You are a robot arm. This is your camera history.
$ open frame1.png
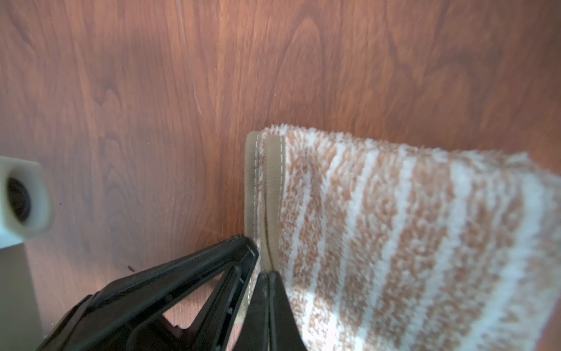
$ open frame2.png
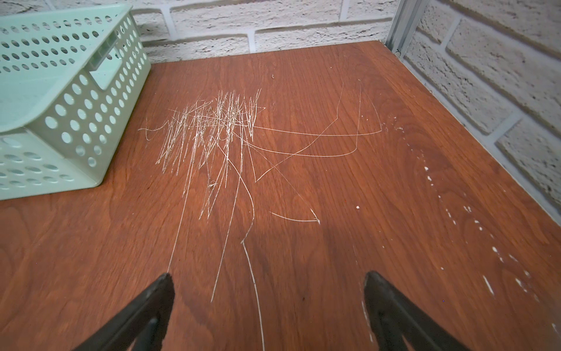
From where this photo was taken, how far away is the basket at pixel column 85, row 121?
The range from the camera to the basket at pixel column 85, row 121 is 19.2 cm.
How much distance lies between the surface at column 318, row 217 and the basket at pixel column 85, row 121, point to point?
A straight line from the surface at column 318, row 217 to the basket at pixel column 85, row 121 would be 23.9 cm long.
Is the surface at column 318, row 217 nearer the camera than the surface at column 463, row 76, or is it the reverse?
Weighing the surface at column 318, row 217 against the surface at column 463, row 76 for camera distance, the nearer is the surface at column 318, row 217.
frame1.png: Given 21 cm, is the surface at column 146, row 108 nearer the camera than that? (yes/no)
yes
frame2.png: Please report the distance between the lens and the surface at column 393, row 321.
The surface at column 393, row 321 lies at roughly 7.8 cm from the camera.
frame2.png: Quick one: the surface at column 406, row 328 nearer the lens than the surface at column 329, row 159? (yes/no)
yes
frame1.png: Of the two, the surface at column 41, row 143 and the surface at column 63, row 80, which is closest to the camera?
Looking at the surface at column 41, row 143 and the surface at column 63, row 80, what sits nearer the lens is the surface at column 63, row 80.
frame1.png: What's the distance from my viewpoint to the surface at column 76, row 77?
Seen from the camera, the surface at column 76, row 77 lies at a depth of 14.7 cm.
